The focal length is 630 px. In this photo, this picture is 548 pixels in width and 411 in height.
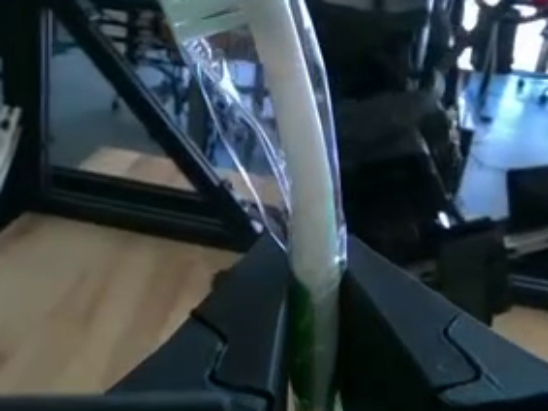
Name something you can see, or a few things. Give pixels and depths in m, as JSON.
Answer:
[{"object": "green-and-white toothbrush", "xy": [295, 107], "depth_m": 0.082}]

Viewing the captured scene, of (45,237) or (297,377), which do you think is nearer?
(297,377)

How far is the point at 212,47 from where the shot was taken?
0.085 m

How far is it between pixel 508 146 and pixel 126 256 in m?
3.057

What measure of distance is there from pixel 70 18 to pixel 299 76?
0.514 metres

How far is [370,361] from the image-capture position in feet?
0.263

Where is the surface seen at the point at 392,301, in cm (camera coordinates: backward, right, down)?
(-8.0, 1.5, 1.2)

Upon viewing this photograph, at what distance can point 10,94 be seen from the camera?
0.566 metres

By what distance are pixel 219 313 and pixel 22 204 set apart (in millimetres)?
587

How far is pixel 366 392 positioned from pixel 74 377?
0.391 m

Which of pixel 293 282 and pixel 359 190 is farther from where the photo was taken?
pixel 359 190

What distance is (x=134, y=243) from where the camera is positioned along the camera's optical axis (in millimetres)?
599

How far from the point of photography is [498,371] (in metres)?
0.064

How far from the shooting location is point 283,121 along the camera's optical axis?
8.2cm

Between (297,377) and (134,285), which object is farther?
(134,285)

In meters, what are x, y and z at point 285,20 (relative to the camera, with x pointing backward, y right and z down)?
(-0.079, 0.001, -0.024)

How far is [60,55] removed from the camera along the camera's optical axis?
575 mm

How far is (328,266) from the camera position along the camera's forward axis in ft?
0.292
